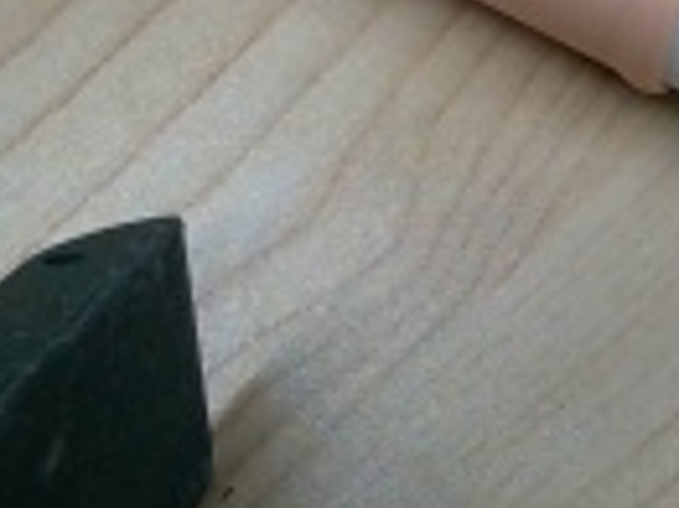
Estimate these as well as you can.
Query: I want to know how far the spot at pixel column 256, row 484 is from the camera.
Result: Maybe 4.0 in.
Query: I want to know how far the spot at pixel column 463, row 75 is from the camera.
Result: Maybe 4.7 in.
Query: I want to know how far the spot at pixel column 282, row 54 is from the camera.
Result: Maybe 4.9 in.
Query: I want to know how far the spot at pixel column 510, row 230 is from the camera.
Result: Maybe 4.3 in.
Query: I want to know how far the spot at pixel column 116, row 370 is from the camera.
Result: Maybe 3.0 in.
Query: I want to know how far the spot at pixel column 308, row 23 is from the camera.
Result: Maybe 4.9 in.
